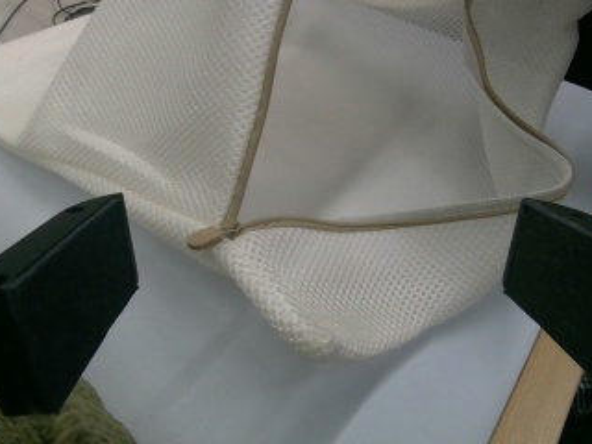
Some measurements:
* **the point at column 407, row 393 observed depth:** 21.5 cm.
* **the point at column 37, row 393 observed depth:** 6.4 cm.
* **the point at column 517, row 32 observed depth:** 26.5 cm.
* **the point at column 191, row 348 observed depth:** 22.1 cm.
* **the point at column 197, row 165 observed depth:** 21.6 cm.
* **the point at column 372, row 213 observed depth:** 27.8 cm.
